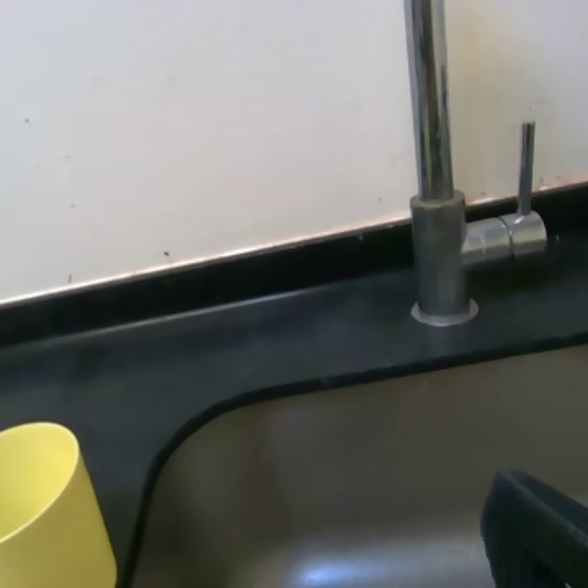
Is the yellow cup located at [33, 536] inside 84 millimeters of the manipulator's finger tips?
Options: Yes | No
No

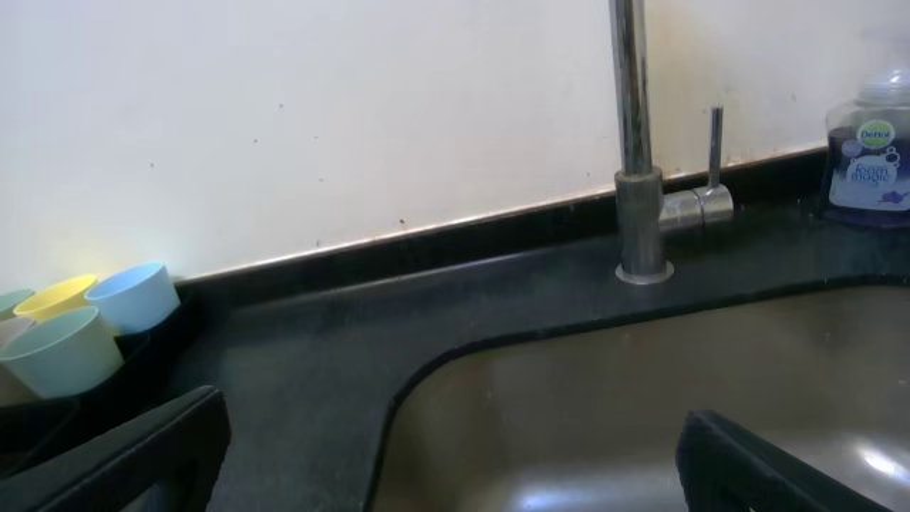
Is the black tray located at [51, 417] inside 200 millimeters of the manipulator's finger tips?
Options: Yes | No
No

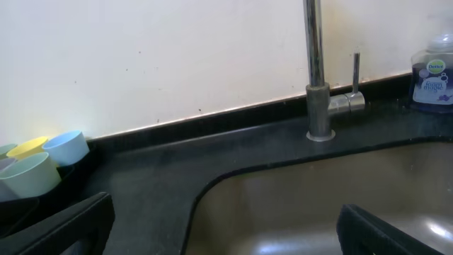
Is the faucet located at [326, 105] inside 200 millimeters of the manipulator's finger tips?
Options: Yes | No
No

